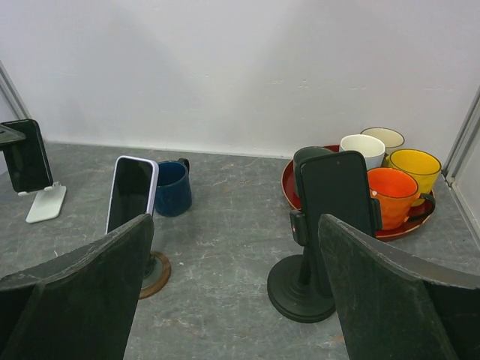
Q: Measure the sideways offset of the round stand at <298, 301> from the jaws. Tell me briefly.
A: Maybe 9.0 cm right.
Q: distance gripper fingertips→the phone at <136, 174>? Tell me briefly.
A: About 32.8 cm from the phone at <136, 174>.
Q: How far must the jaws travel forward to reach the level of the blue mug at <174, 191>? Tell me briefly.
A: Approximately 27.2 cm.
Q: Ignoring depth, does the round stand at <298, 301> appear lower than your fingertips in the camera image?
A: Yes.
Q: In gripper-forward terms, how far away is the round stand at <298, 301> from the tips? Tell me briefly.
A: 6.1 cm or so.
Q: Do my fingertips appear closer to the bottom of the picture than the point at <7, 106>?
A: Yes.
